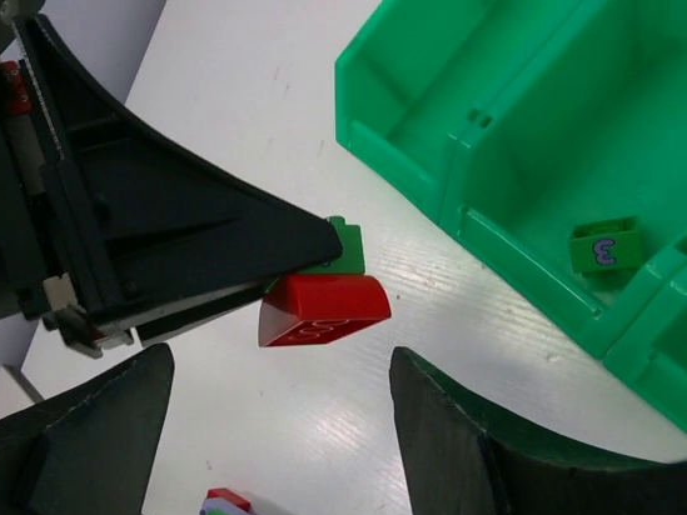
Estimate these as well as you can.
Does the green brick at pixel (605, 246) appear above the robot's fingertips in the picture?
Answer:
yes
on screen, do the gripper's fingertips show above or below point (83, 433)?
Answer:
above
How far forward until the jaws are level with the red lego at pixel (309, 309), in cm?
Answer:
1.7 cm
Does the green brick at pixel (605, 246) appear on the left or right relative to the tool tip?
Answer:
right
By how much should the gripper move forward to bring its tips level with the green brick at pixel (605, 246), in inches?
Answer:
3.8 in
